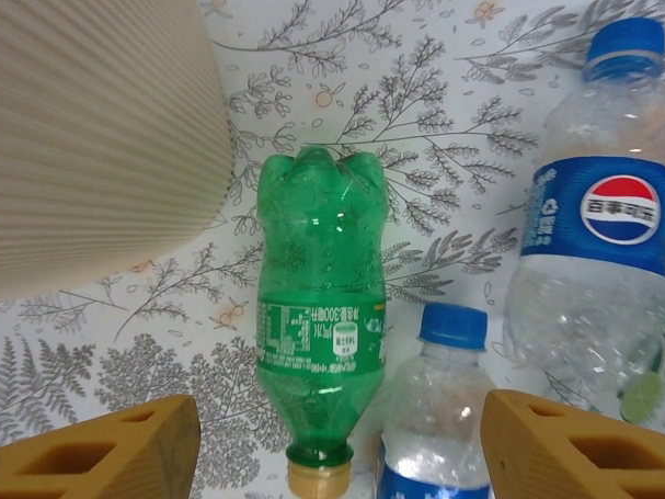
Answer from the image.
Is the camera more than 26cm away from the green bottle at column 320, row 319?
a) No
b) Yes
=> a
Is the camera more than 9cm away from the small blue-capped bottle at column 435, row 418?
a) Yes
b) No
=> a
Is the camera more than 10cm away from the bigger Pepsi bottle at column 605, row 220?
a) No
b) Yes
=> b
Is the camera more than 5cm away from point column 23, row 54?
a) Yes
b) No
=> a
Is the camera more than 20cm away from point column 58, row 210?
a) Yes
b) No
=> b
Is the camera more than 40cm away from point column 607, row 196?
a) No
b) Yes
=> a
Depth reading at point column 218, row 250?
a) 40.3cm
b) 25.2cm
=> b
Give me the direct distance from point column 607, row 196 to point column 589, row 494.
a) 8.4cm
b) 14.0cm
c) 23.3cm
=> b
